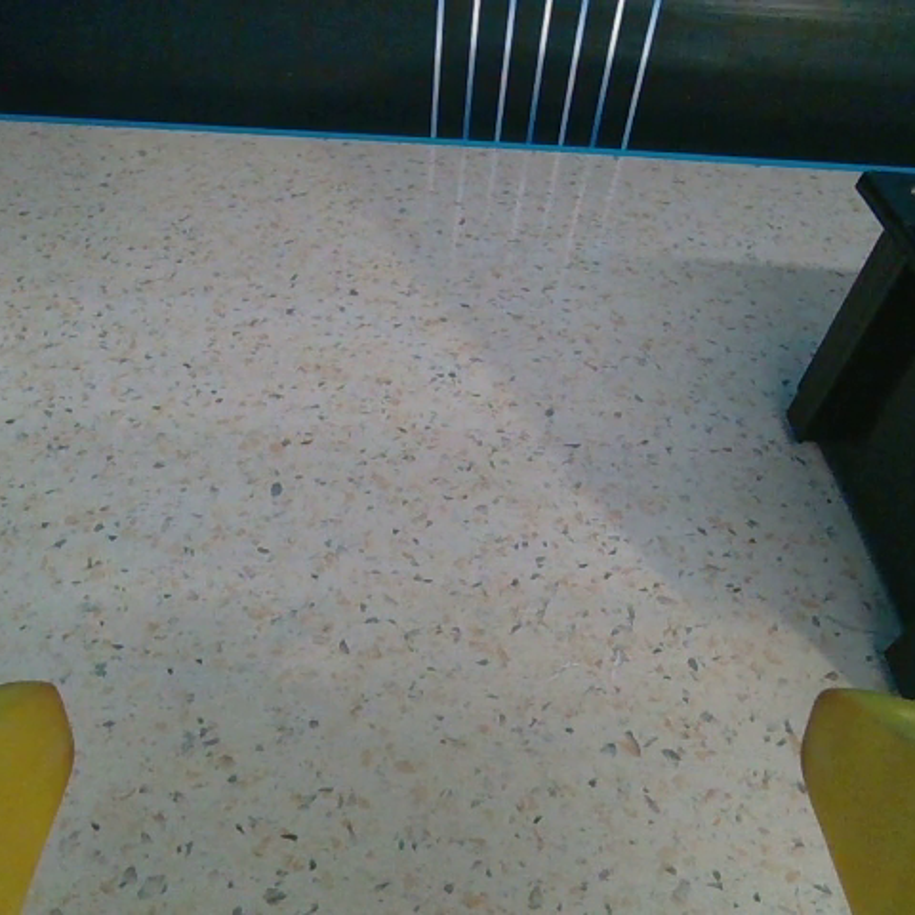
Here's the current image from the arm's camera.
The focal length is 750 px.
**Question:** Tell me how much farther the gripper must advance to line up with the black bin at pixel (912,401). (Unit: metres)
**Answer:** 0.118 m

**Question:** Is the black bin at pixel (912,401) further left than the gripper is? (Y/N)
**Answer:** N

